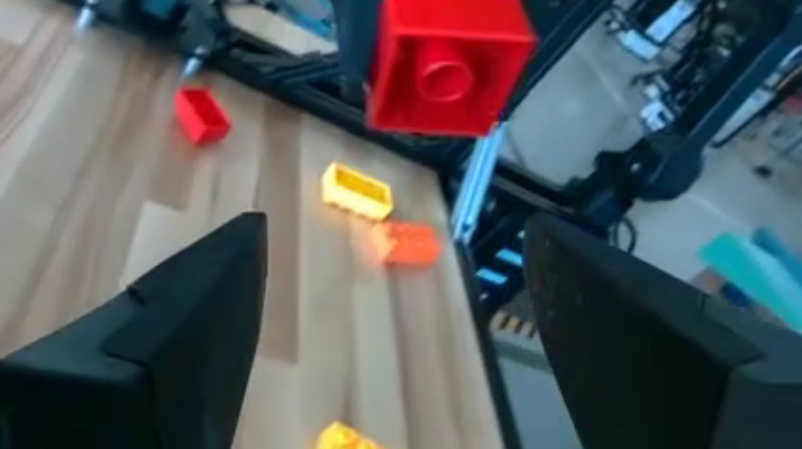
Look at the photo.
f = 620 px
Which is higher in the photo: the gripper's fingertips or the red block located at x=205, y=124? the red block located at x=205, y=124
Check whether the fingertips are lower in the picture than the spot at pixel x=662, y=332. no
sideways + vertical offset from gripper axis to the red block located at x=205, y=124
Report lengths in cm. left 13.6 and down 11.3
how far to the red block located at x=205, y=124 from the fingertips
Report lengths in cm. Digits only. 44.0
